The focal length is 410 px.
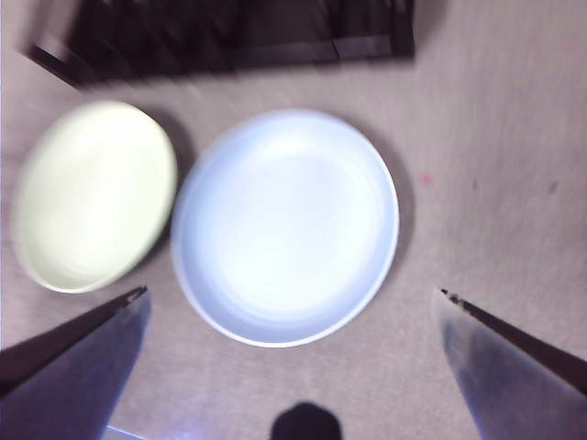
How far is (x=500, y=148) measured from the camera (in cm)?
32.1

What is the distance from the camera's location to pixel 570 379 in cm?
6.1

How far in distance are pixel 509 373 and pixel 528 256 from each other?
0.256 meters

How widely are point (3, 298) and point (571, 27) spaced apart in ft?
2.004

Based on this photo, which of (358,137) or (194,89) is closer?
(358,137)

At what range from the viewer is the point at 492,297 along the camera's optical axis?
11.73 inches

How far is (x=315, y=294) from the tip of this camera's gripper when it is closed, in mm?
211

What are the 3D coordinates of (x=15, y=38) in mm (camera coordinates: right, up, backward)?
(-401, 254, -578)

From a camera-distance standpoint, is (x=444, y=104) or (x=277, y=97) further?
(x=277, y=97)

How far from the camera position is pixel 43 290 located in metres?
0.443

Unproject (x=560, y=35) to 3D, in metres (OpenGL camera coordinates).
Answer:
(0.206, 0.145, -0.327)

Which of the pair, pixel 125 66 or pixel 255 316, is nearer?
pixel 255 316

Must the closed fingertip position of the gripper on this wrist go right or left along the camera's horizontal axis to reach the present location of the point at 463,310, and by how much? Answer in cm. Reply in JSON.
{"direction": "right", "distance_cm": 3.5}

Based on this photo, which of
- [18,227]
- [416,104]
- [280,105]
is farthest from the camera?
[18,227]

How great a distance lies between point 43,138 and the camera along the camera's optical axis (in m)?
0.502

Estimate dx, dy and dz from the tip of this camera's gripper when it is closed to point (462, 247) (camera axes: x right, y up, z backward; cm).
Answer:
(12.2, 0.4, -17.9)

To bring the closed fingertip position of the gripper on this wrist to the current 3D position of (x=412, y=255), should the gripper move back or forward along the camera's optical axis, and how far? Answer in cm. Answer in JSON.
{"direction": "forward", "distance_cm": 19.0}

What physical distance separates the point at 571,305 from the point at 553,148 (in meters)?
0.114

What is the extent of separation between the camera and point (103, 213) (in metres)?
0.438

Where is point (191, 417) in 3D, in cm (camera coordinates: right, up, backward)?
(-2.3, -4.2, -8.8)

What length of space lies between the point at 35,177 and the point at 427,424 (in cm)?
49.9

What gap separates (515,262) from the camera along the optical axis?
0.299 meters

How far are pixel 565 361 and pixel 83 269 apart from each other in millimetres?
453

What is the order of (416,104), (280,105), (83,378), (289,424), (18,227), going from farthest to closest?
(18,227)
(280,105)
(416,104)
(289,424)
(83,378)

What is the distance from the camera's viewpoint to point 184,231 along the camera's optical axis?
1.262ft

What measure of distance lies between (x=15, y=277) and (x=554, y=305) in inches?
20.58

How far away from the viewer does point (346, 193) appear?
35.5 cm
